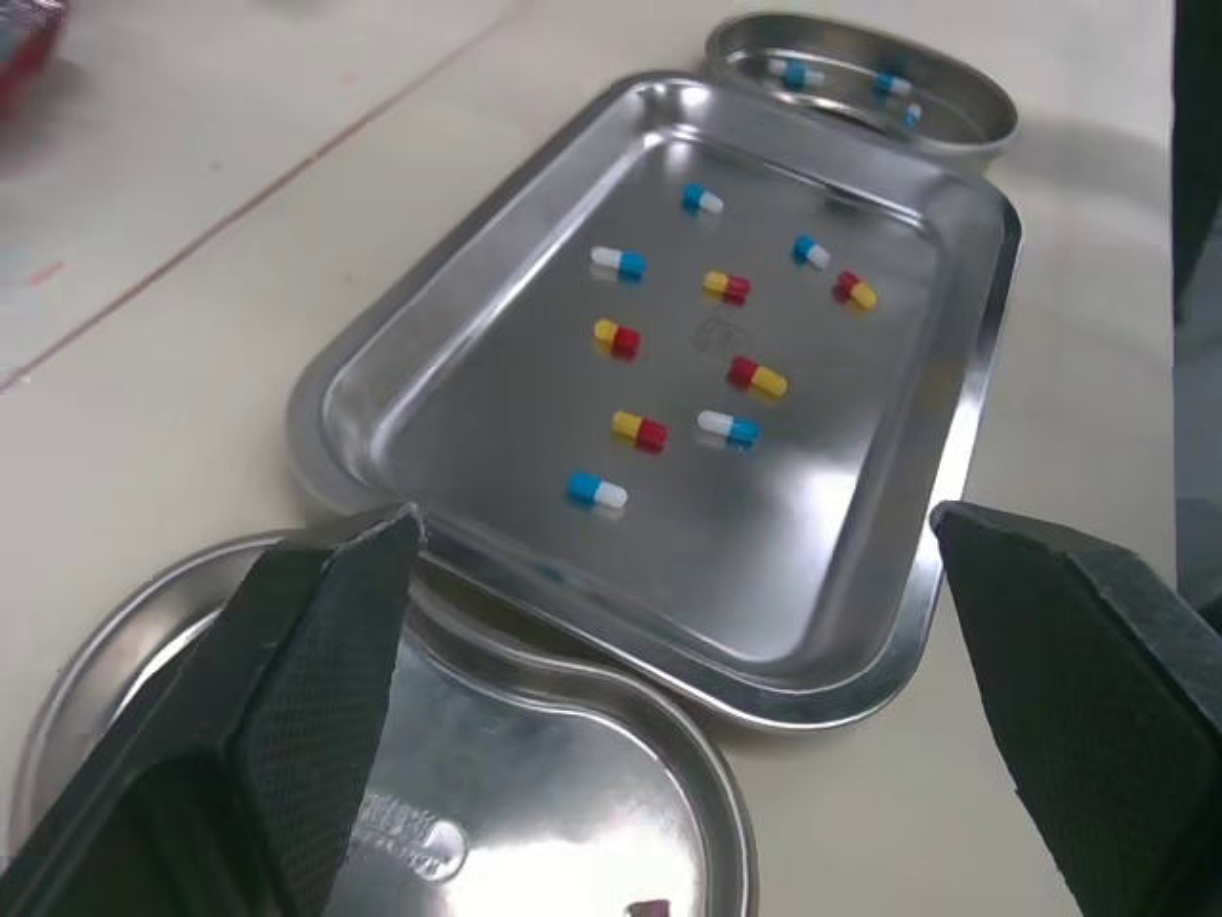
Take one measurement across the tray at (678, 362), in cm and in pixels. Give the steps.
Real span ≈ 20.5 cm
Endpoints: (440, 247), (954, 496)
Span in pixels = sqrt((954 - 440)^2 + (496 - 247)^2) = 571 px
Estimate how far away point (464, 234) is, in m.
0.296
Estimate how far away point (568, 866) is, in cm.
18.7
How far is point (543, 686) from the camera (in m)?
0.210
